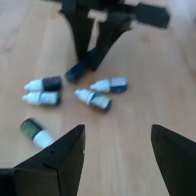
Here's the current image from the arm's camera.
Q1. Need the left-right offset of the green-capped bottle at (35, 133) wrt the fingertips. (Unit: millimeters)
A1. To be in line with the green-capped bottle at (35, 133), the fingertips should slide 83 mm to the left.

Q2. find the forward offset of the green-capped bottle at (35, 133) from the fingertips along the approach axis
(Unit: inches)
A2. Along where the gripper points, the separation between its tips and the green-capped bottle at (35, 133) is 2.9 in.

